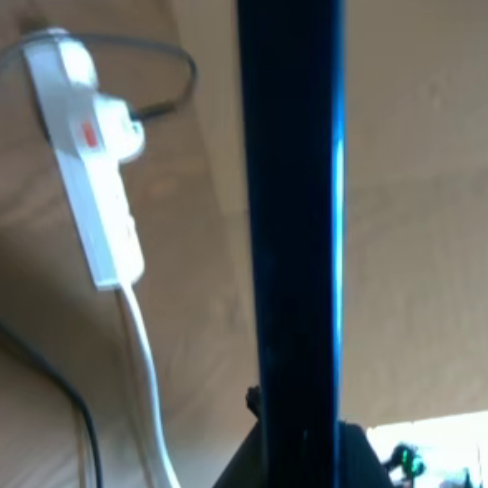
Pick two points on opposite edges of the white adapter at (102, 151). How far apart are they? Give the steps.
Actual span: about 6.9 cm
Edge pixels: (60, 165), (144, 139)
Span in the image = sqrt((144 - 60)^2 + (165 - 139)^2) = 88 px
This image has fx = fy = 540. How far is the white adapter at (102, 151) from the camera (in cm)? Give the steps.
Depth = focal length * actual span / span in the image = 540 * 6.9 / 88 = 42.3 cm
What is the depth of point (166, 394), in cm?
55.7
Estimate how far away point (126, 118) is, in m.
0.435
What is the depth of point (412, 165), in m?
0.848
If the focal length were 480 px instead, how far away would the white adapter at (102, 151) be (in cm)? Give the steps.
Depth = focal length * actual span / span in the image = 480 * 6.9 / 88 = 37.6 cm
